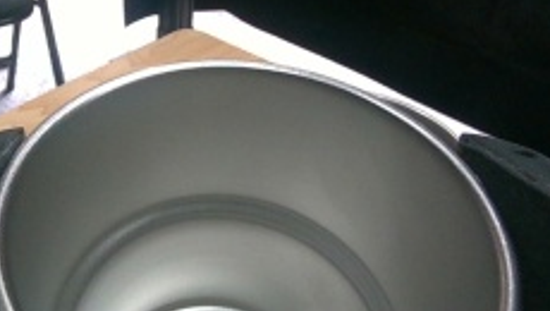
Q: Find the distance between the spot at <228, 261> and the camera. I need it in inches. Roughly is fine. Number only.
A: 5
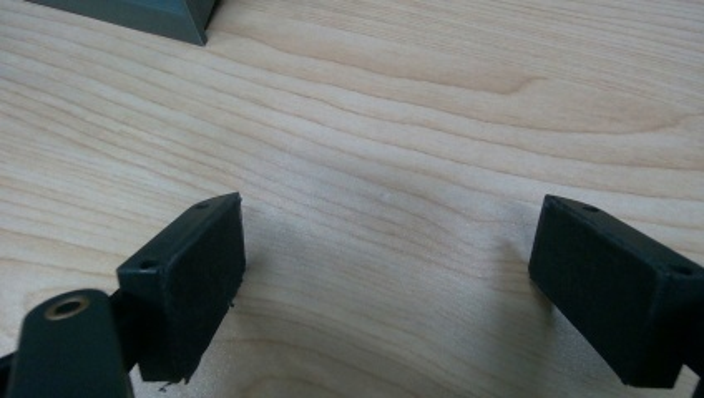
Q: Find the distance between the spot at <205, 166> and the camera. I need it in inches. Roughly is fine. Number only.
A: 5
